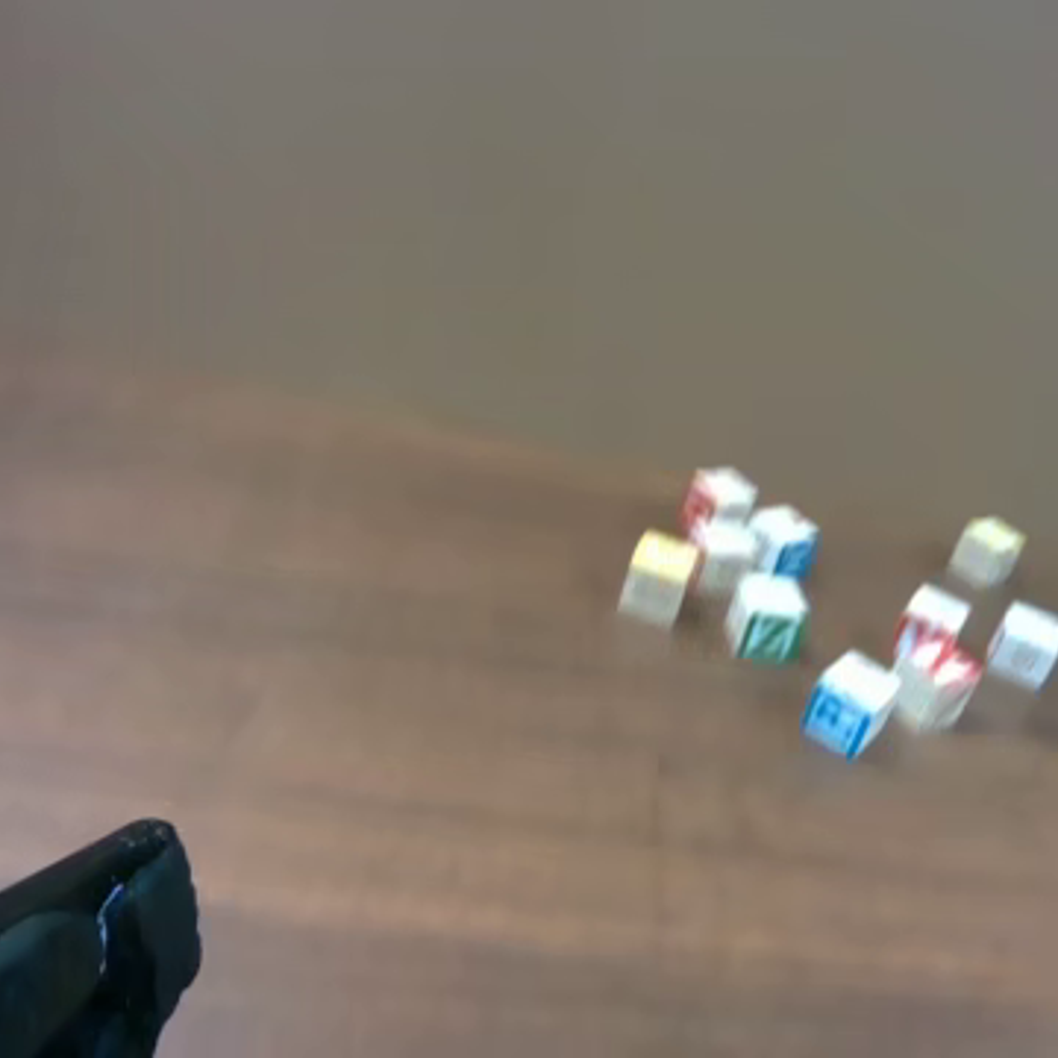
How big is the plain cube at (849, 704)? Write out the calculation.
True span ≈ 4.5 cm
Edge pixels: (828, 748), (871, 661)
Span in pixels = √((871 - 828)² + (748 - 661)²) = 97 px
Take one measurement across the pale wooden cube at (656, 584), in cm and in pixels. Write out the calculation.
True span ≈ 4.2 cm
Edge pixels: (645, 618), (671, 540)
Span in pixels = √((671 - 645)² + (618 - 540)²) = 82 px
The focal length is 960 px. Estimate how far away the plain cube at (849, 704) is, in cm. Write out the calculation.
Distance = focal length · true span / span in pixels = 960 · 4.5 / 97 = 44.5 cm
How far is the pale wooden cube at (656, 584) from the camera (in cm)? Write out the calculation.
Distance = focal length · true span / span in pixels = 960 · 4.2 / 82 = 49.2 cm
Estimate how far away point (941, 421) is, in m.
0.65
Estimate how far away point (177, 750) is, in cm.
34.2
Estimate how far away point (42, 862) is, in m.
0.29
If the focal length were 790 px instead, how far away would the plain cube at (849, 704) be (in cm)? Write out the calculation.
Distance = focal length · true span / span in pixels = 790 · 4.5 / 97 = 36.6 cm
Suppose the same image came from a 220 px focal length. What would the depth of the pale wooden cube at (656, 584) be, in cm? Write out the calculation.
Distance = focal length · true span / span in pixels = 220 · 4.2 / 82 = 11.3 cm
